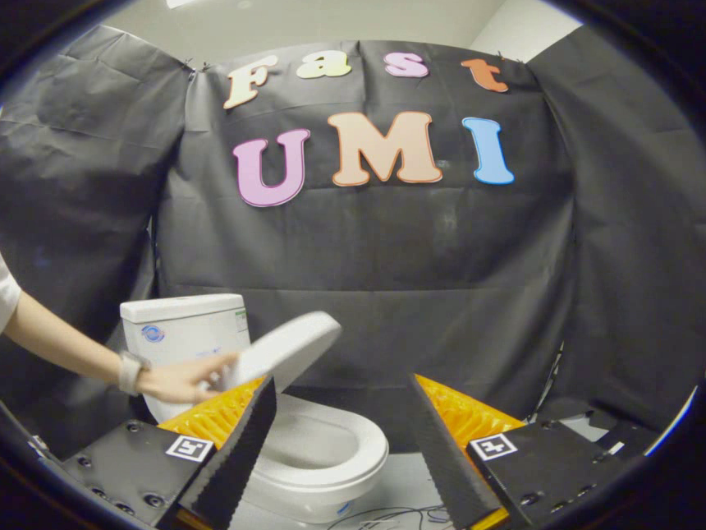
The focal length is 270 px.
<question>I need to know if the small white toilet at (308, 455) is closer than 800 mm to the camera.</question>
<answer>yep</answer>
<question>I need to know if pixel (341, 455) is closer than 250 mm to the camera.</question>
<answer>nope</answer>
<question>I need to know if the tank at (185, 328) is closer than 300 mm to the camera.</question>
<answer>nope</answer>
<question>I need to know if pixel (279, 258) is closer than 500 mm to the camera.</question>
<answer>nope</answer>
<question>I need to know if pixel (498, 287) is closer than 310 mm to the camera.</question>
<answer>nope</answer>
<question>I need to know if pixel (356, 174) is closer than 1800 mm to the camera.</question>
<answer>yep</answer>
